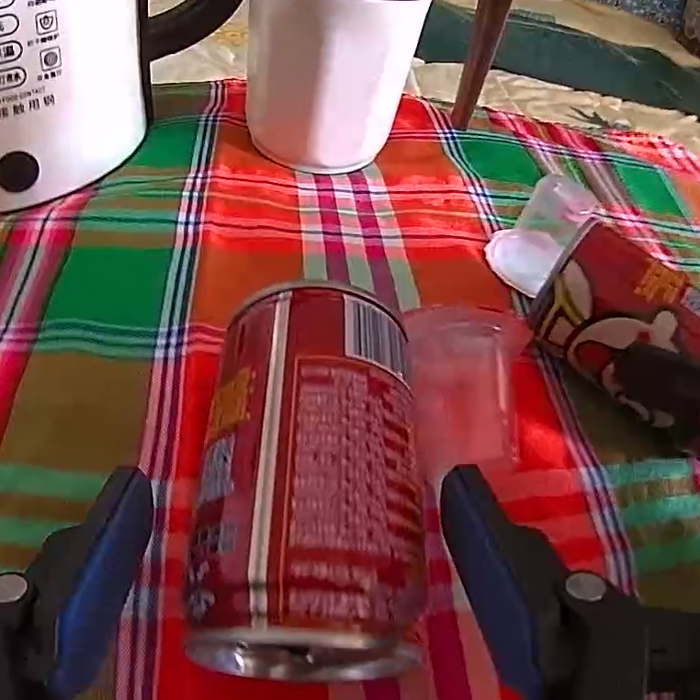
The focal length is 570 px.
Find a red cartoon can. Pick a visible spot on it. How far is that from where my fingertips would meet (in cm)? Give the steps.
Where the fingertips would meet: at (299, 474), depth ≈ 13.1 cm
Red cartoon can: at (304, 578), depth ≈ 9.0 cm
Forward = object depth - fingertip depth = 9.0 - 13.1 = -4.1 cm
Right of the fingertips ≈ 0.1 cm
Down from the fingertips ≈ 0.8 cm
Total distance = √(forward² + right² + down²) = √((-4.1)² + 0.1² + 0.8²) = 4.2 cm
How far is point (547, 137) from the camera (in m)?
0.335
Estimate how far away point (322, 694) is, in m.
0.113
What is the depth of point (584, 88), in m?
0.685
